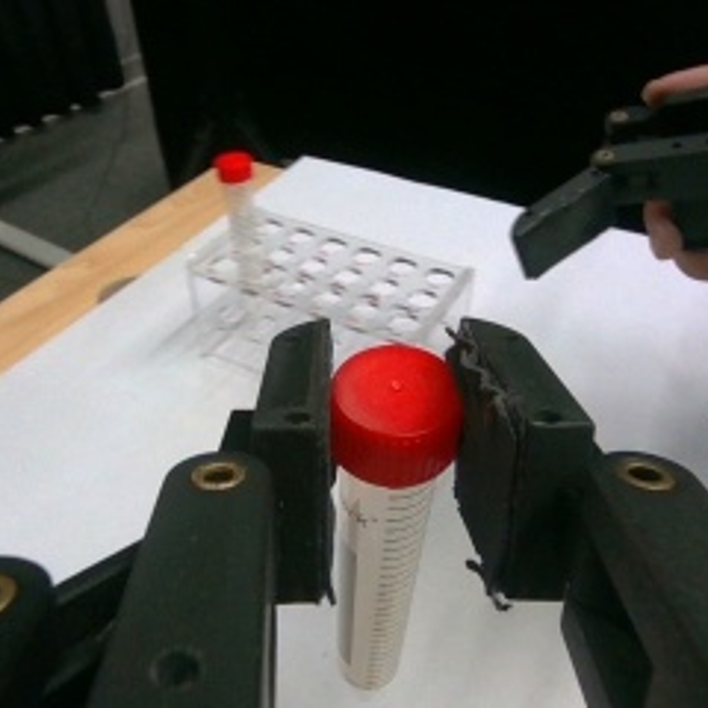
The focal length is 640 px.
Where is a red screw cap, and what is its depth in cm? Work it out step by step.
Pixel: (396, 405)
Edge pixels: (396, 346), (396, 488)
Span in the image = 488 - 346 = 142 px
Physical span ≈ 2.0 cm
Distance from the camera = focal length × physical span / span in the image = 640 × 2.0 / 142 = 9.0 cm
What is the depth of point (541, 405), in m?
0.07
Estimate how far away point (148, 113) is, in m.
2.39
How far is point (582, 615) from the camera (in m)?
0.07
